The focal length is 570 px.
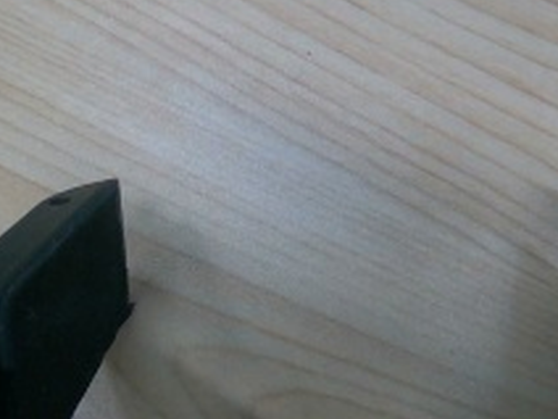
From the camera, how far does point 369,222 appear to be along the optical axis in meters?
0.108

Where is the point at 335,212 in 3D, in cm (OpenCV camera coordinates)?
(1.1, 0.0, 10.9)

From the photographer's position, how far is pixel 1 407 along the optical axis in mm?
63

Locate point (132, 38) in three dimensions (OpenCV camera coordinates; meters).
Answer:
(-0.033, -0.039, 0.129)

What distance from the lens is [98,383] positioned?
0.318 feet

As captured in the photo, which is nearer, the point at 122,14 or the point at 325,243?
the point at 325,243

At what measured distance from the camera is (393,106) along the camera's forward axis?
0.120m

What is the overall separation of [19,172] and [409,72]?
3.29 inches

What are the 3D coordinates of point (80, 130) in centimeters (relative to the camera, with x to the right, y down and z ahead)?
(-4.1, -1.6, 11.8)

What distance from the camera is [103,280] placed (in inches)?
3.23

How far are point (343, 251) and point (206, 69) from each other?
0.167 ft

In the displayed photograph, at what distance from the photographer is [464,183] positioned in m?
0.111

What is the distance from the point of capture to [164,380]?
9.6cm

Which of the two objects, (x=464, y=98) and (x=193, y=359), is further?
(x=464, y=98)

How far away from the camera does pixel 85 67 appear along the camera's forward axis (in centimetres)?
12.5

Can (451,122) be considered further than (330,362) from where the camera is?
Yes

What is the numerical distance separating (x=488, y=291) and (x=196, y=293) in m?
0.052

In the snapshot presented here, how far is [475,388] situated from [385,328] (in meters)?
0.017

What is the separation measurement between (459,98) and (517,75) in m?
0.015

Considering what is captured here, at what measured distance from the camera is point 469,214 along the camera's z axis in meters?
0.108

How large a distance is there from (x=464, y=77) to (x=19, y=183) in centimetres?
9.5
